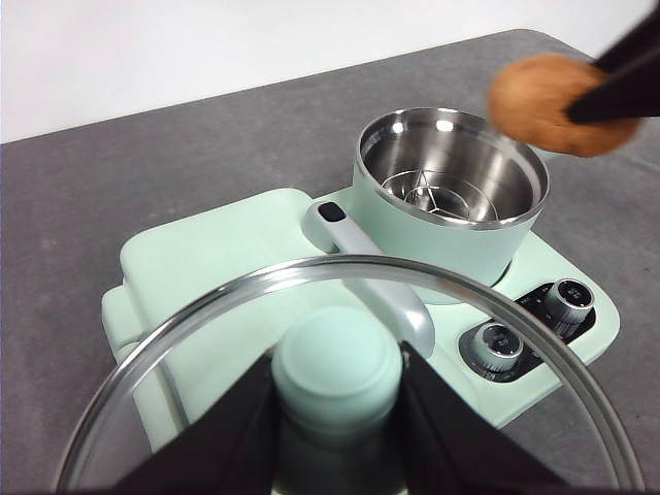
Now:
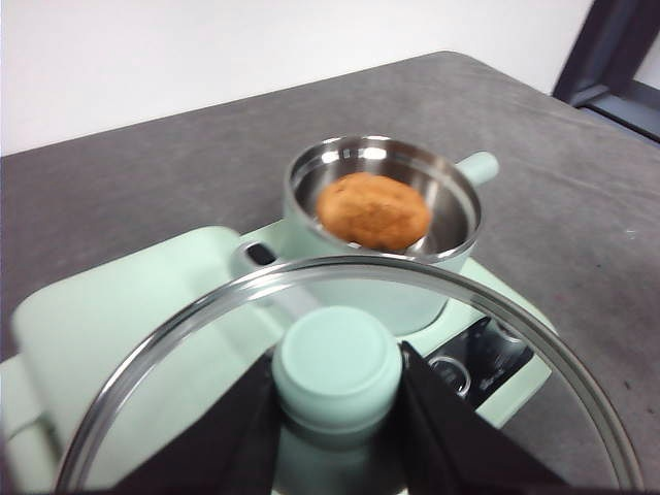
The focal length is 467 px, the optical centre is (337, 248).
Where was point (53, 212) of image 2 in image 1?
[146, 172]
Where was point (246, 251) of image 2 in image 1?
[318, 209]
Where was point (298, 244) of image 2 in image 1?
[366, 205]
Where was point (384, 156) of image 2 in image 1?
[451, 128]
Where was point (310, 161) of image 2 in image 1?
[380, 130]
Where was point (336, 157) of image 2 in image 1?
[405, 127]
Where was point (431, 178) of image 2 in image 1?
[497, 150]
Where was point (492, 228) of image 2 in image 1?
[558, 207]
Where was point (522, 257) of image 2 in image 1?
[587, 237]
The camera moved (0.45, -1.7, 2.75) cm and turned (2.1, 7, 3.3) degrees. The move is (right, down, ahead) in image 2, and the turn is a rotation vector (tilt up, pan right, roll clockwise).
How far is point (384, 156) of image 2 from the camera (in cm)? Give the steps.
Same point in image 1: (451, 128)
Lens distortion: small
Without the rotation = (451, 128) rotated by (-2.1, -7, -3.3) degrees = (385, 144)
Shift in y = 144 - 156 = -12 px
Pixels from centre = 144 - 248 = -104 px
Depth = (focal length * move down - pixels from centre * move ahead) / shift = (467 * (-1.7) - (-104) * 2.75) / (-12) = (-793.9 - (-286)) / (-12) = -507.9 / (-12) = 42.3 cm
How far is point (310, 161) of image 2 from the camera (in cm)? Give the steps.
Same point in image 1: (380, 130)
Lens distortion: small
Without the rotation = (380, 130) rotated by (-2.1, -7, -3.3) degrees = (316, 148)
Shift in y = 148 - 161 = -13 px
Pixels from centre = 148 - 248 = -100 px
Depth = (focal length * move down - pixels from centre * move ahead) / shift = (467 * (-1.7) - (-100) * 2.75) / (-13) = (-793.9 - (-275)) / (-13) = -518.9 / (-13) = 39.9 cm
